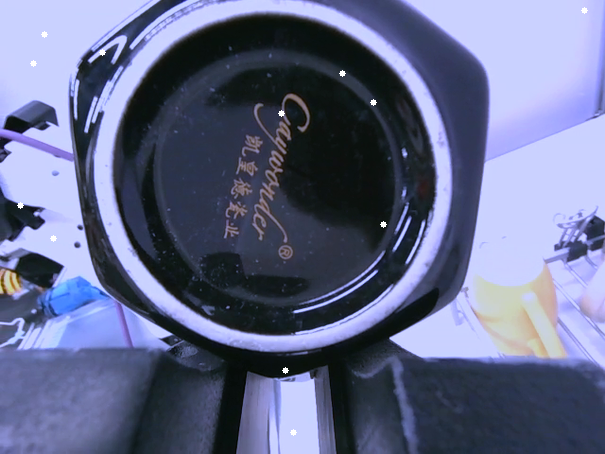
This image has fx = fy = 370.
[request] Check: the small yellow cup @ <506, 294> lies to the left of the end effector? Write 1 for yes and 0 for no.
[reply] 0
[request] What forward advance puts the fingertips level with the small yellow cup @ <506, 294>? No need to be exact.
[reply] 9 centimetres
